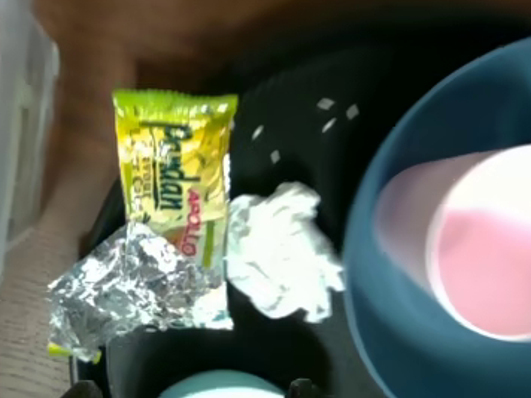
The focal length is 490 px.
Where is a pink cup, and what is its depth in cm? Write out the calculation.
Pixel: (501, 221)
Endpoints: (492, 152), (523, 340)
Apparent size = √((523 − 492)² + (340 − 152)²) = 191 px
Actual size ≈ 7.5 cm
Depth = focal length × actual size / apparent size = 490 × 7.5 / 191 = 19.2 cm
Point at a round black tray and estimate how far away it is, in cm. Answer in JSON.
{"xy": [369, 63], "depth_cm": 25.2}
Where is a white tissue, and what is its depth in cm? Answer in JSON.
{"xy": [284, 269], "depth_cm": 24.7}
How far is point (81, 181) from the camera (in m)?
0.26
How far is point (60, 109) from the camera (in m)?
0.25
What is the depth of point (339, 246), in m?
0.27
